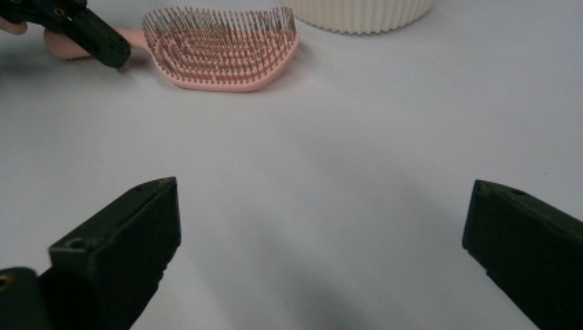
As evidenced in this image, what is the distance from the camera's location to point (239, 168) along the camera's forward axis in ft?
0.601

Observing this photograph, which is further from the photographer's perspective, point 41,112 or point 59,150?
point 41,112

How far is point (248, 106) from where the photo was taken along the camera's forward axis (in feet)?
0.698

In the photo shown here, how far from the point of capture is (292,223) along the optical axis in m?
0.158

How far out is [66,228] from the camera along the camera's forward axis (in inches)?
6.87

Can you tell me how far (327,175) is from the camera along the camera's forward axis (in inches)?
6.79

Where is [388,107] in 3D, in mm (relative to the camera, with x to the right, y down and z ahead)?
(64, -37, 196)

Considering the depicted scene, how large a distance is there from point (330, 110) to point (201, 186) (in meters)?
0.097

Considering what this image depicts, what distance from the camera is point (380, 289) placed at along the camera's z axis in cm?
13.5

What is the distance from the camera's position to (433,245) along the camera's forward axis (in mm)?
143

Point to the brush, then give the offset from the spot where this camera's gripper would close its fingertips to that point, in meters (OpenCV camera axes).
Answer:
[224, 47], offset (-0.061, -0.098, 0.121)

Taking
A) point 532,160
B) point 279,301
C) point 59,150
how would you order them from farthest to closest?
1. point 59,150
2. point 532,160
3. point 279,301

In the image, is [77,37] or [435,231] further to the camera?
[77,37]

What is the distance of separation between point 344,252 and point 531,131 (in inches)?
5.21

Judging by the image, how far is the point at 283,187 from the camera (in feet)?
0.563

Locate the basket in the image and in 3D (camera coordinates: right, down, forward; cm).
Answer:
(360, 14), at (5.3, -11.5, 22.7)

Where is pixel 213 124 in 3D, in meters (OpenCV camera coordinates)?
(-0.053, -0.028, 0.207)

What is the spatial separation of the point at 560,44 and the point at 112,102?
13.20 inches

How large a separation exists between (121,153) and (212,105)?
70mm
